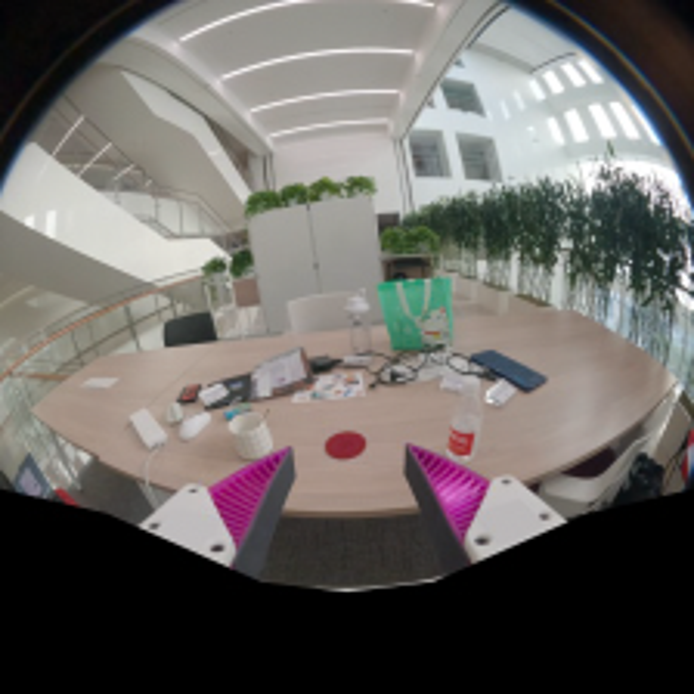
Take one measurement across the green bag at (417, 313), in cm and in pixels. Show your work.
Actual size ~ 23.0 cm
Endpoints: (387, 316), (452, 311)
Size in pixels = sqrt((452 - 387)**2 + (316 - 311)**2) = 65 px
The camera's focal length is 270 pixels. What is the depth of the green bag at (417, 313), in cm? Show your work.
Distance = focal length * actual size / size in pixels = 270 * 23.0 / 65 = 95.5 cm
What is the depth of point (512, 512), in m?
0.065
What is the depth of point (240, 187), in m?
5.273
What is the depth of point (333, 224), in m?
2.804
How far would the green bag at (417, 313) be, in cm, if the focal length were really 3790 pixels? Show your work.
Distance = focal length * actual size / size in pixels = 3790 * 23.0 / 65 = 1341.1 cm
